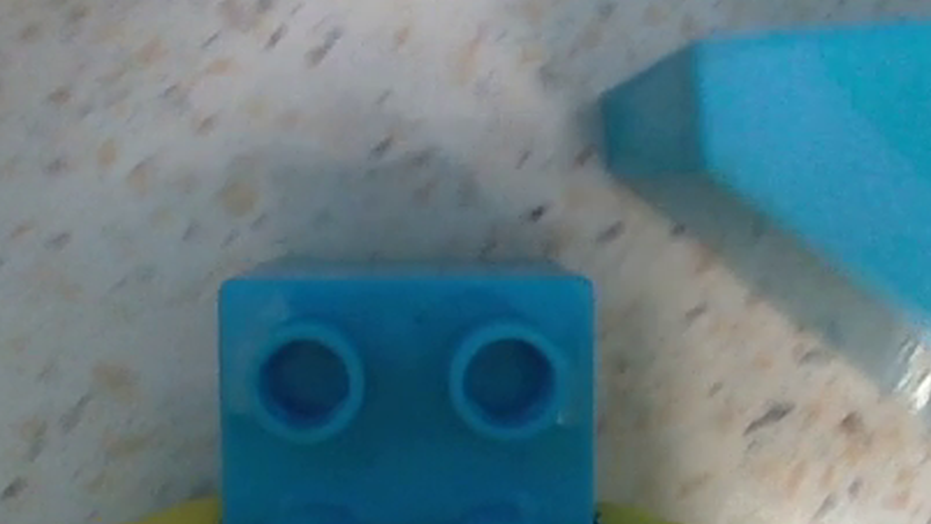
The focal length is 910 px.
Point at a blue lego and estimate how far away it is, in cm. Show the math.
Location: (406, 399)
Opposite edges: (224, 523), (594, 520)
Size in the image = sqrt((594 - 224)**2 + (523 - 520)**2) = 370 px
True size ~ 3.1 cm
Depth = focal length * true size / size in the image = 910 * 3.1 / 370 = 7.6 cm
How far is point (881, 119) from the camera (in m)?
0.07
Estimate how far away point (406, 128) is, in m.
0.10
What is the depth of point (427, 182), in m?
0.10
